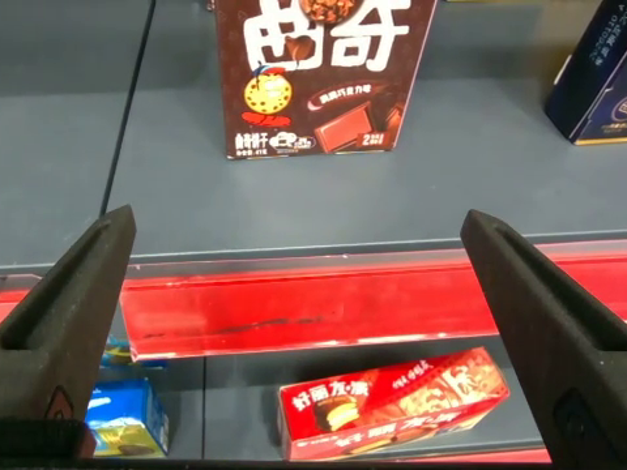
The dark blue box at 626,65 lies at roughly 21 centimetres from the camera.
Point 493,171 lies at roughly 23 centimetres from the camera.
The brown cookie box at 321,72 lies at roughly 19 centimetres from the camera.
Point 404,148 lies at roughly 23 centimetres from the camera.
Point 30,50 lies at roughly 27 centimetres from the camera.
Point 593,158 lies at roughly 24 centimetres from the camera.
